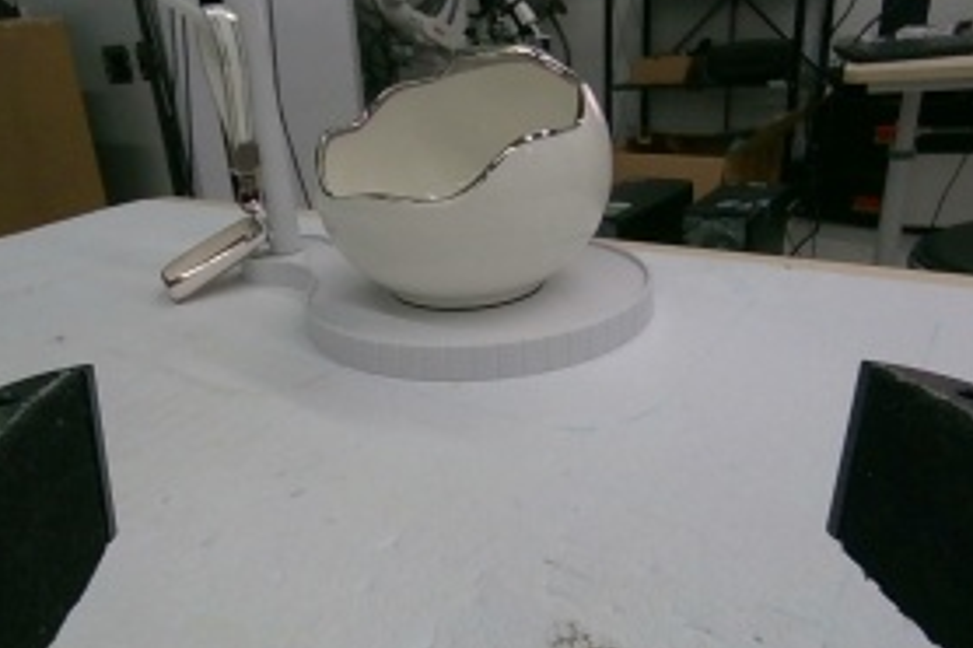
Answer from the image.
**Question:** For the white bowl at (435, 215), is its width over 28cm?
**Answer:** No.

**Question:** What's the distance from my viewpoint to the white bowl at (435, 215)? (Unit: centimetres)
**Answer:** 29.8

